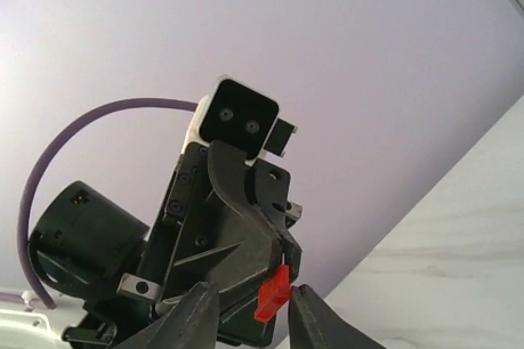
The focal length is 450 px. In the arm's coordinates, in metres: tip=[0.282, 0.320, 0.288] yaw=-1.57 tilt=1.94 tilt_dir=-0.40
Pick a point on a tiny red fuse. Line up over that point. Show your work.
Tiny red fuse: at (274, 293)
Where the gripper would land: (260, 307)
Error right in the image ~ 0.008 m
Error up in the image ~ -0.003 m
Image right, in the arm's axes = (cos(yaw), sin(yaw)) = (cos(-1.57), sin(-1.57)) = (0.001, -1.000)
Image up, in the arm's axes = (-sin(yaw), cos(yaw)) = (1.000, 0.001)
Move = error right * image right + error up * image up = 0.008 * (0.001, -1.000) + (-0.003) * (1.000, 0.001) = (-0.003, -0.008) m
Target = tip + move = (0.282, 0.320) + (-0.003, -0.008) = (0.279, 0.312) m
Distance to move = sqrt((-0.003)**2 + (-0.008)**2) = 0.009 m
Lined up before moving (within 0.02 m)? 0.009 < 0.02, so yes
